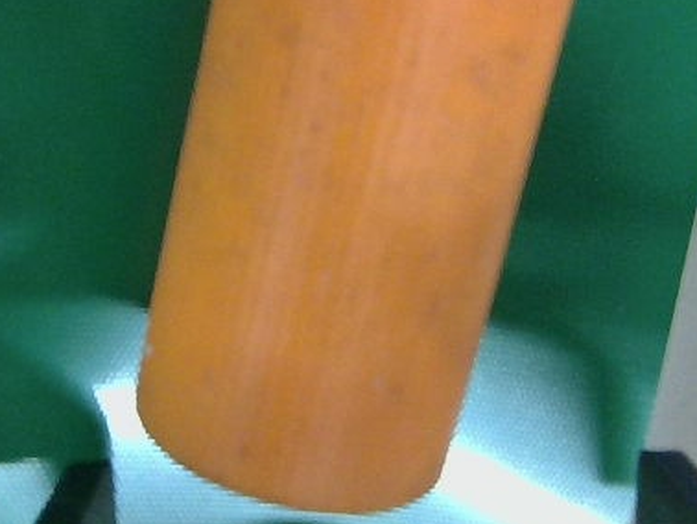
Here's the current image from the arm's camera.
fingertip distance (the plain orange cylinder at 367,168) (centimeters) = 8.1
